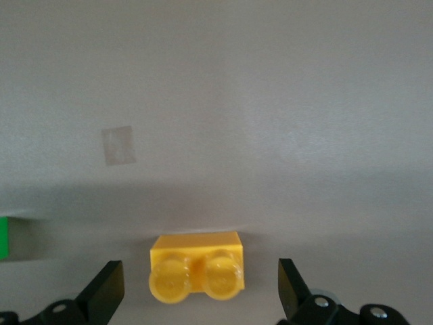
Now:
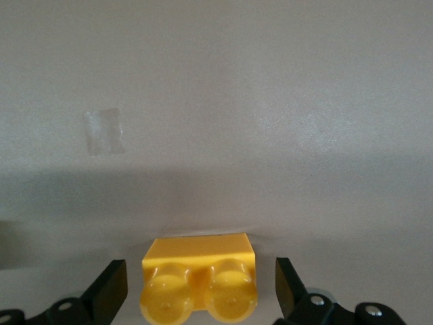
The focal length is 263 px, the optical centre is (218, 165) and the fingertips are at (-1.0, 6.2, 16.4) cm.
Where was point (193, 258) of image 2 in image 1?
[192, 249]
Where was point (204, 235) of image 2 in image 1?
[201, 233]
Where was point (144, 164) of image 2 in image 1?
[151, 172]
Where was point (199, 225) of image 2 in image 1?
[197, 224]
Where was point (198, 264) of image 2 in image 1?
[196, 253]
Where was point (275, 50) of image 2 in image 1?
[261, 79]
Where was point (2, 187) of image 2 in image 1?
[33, 190]
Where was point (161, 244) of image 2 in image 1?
[165, 238]
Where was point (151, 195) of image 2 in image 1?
[157, 198]
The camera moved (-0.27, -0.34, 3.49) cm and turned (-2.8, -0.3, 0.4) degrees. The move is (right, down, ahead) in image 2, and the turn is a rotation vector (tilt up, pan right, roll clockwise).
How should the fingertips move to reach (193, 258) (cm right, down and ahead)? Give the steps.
In image 1: (192, 249)
Lens distortion: small
Corrected for the turn = (192, 249) rotated by (2.8, 0.3, -0.4) degrees = (194, 235)
Disparity in y = 235 - 258 = -23 px
Pixels from centre = 235 - 165 = 70 px
Depth = (focal length × move down - pixels from centre × move ahead) / disparity = (263 × (-0.34) - 70 × 3.49) / (-23) = (-89.42 - 244.3) / (-23) = -333.72 / (-23) = 14.5 cm
Right of the camera = (x - centre x) × depth / focal length = (193 - 218) × 14.5 / 263 = -1.4 cm
Down from the camera = (y - centre y) × depth / focal length = (258 - 165) × 14.5 / 263 = 5.1 cm
Offset = (right, down, depth) - fingertips = (-1.4, 5.1, 14.5) - (-1.0, 6.2, 16.4) = (-0.4, -1.1, -1.9) cm
Would the fingertips close on that exact spot? maybe
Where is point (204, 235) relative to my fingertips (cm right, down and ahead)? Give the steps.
In image 1: (201, 233)
Lens distortion: small
Corrected for the turn = (201, 233) rotated by (2.8, 0.3, -0.4) degrees = (203, 220)
Disparity in y = 220 - 235 = -15 px
Pixels from centre = 220 - 165 = 55 px
Depth = (focal length × move down - pixels from centre × move ahead) / disparity = (263 × (-0.34) - 55 × 3.49) / (-15) = (-89.42 - 191.95) / (-15) = -281.37 / (-15) = 18.8 cm
Right of the camera = (x - centre x) × depth / focal length = (204 - 218) × 18.8 / 263 = -1.0 cm
Down from the camera = (y - centre y) × depth / focal length = (235 - 165) × 18.8 / 263 = 5.0 cm
Offset = (right, down, depth) - fingertips = (-1.0, 5.0, 18.8) - (-1.0, 6.2, 16.4) = (0.0, -1.2, 2.4) cm
Would the fingertips close on that exact spot? no
